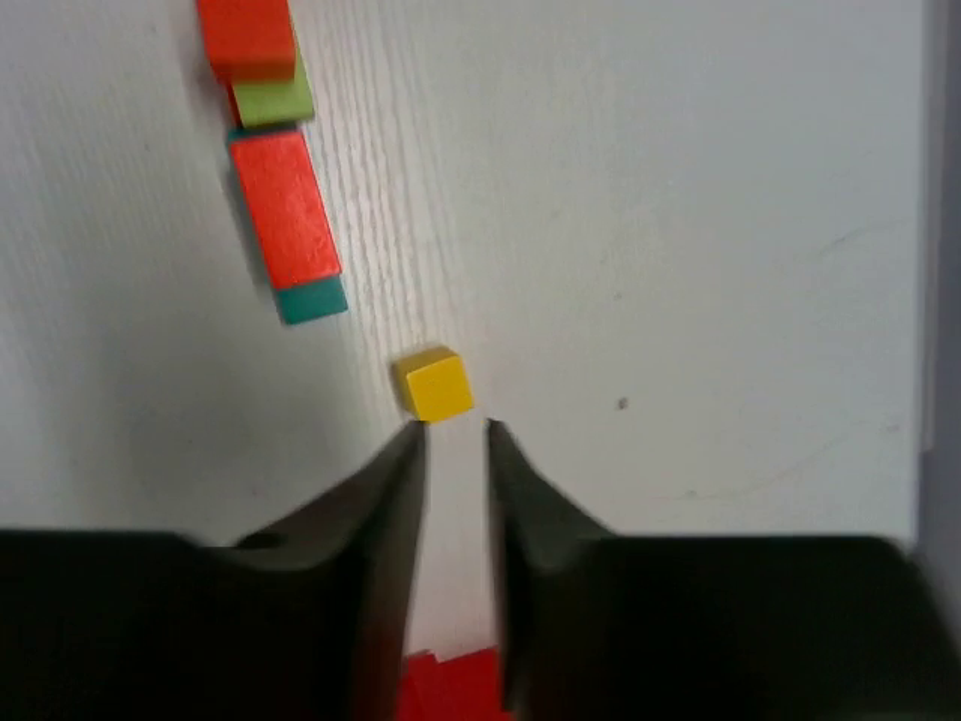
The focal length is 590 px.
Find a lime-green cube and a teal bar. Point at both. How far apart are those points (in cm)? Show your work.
Lime-green cube: pixel (265, 104), depth: about 19.3 cm
Teal bar: pixel (319, 299), depth: about 23.2 cm
Offset across the image: about 6.1 cm
Depth offset = 23.2 - 19.3 = 3.9 cm
Total distance = sqrt(offset across the image^2 + depth offset^2) = sqrt(6.1^2 + 3.9^2) = 7.2 cm
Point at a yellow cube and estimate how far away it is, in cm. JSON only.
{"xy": [431, 376], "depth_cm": 24.1}
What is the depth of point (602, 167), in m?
0.275
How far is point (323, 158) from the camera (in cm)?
23.6
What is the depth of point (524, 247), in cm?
27.0
